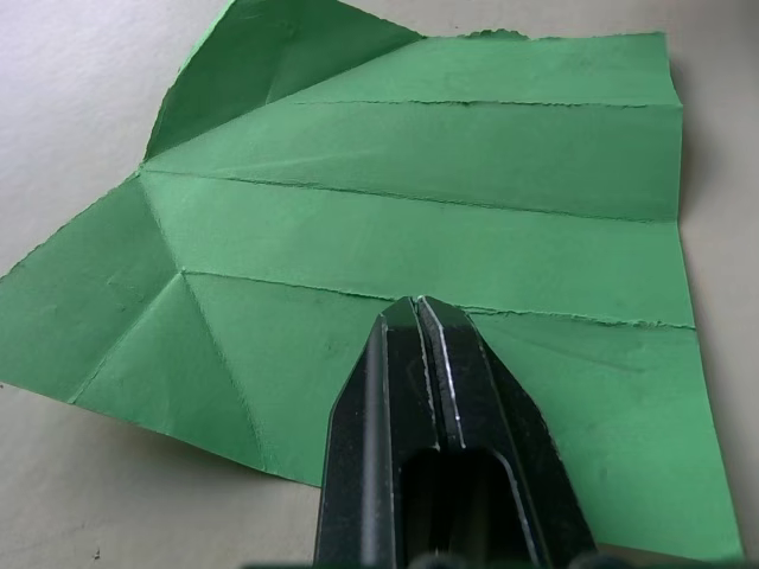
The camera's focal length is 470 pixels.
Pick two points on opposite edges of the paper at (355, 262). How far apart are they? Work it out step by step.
Actual span ≈ 15.2 cm
Edges: (59, 232), (688, 297)
Apparent span = √((688 − 59)² + (297 − 232)²) = 632 px
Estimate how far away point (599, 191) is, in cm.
11.8
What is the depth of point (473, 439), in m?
0.058
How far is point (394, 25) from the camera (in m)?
0.154
